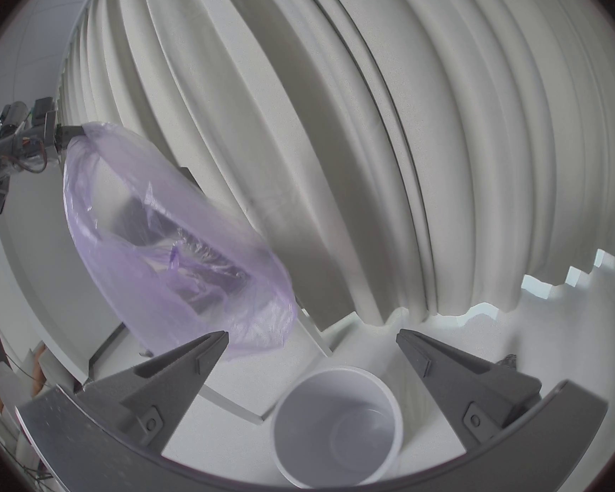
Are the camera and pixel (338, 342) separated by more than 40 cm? yes
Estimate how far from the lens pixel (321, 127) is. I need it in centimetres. about 34.5 cm
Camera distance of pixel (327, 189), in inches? about 15.1 in
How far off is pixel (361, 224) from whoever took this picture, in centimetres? about 44.1 cm
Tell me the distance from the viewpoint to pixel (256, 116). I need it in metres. about 0.402 m
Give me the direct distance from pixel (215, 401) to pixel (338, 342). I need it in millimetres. about 442 mm
